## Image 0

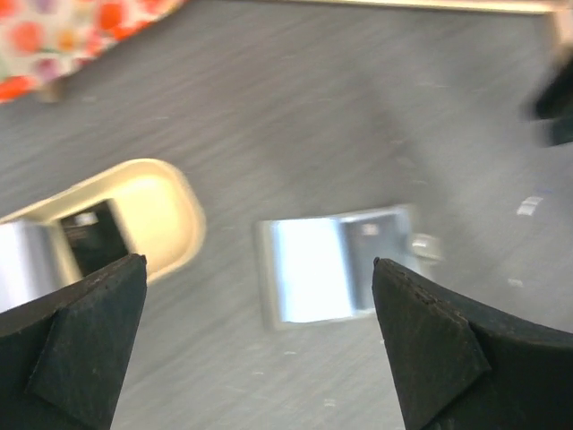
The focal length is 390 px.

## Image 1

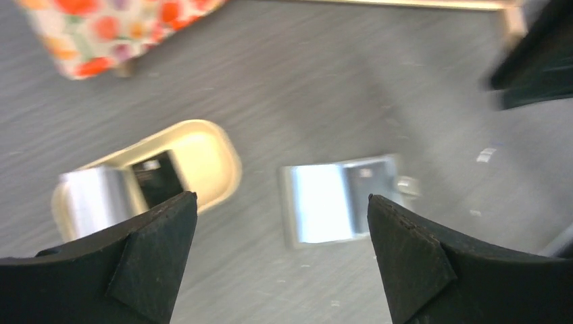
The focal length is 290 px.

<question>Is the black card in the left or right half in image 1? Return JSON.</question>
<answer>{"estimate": "left"}</answer>
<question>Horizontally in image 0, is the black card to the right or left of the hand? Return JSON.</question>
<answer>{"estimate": "left"}</answer>
